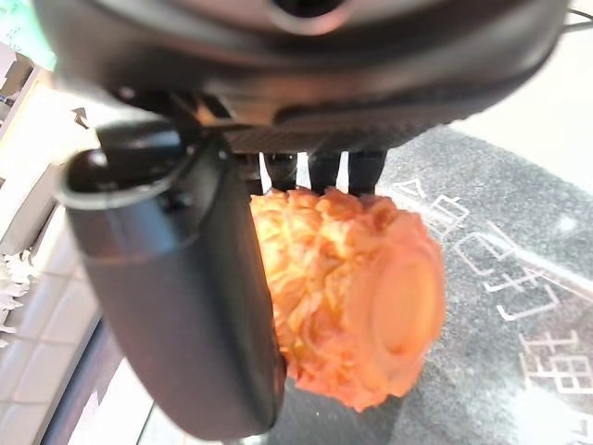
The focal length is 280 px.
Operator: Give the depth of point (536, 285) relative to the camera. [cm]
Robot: 12.0 cm
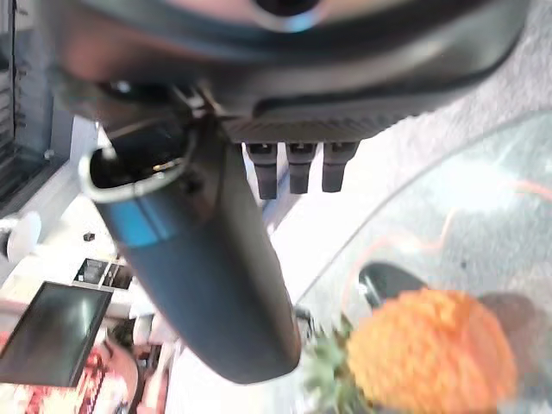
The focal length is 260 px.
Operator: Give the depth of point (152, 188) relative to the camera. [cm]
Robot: 4.2 cm
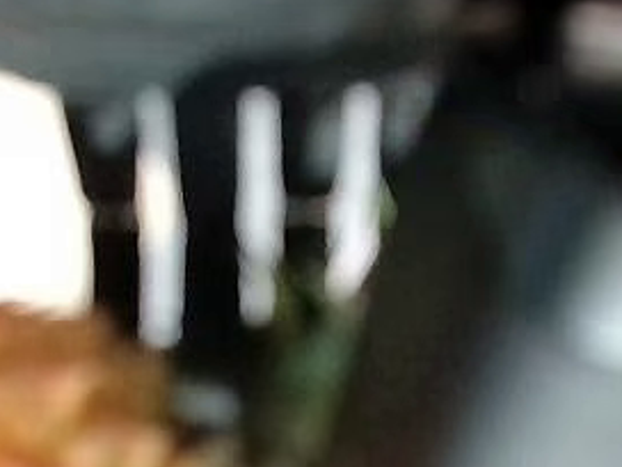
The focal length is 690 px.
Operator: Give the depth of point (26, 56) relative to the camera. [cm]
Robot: 7.0 cm
